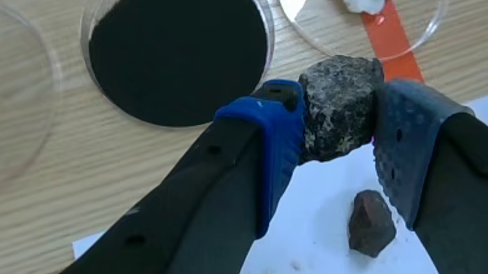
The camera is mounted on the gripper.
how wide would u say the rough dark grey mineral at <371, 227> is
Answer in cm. 2.0 cm
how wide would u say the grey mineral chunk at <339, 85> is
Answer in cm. 2.1 cm
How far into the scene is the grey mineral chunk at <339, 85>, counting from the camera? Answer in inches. 5.9 in or so.
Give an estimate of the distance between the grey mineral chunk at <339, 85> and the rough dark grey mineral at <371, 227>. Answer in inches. Approximately 3.7 in.
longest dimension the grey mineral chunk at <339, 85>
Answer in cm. around 3.1 cm
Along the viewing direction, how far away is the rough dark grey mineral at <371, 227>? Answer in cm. 21.6 cm from the camera.
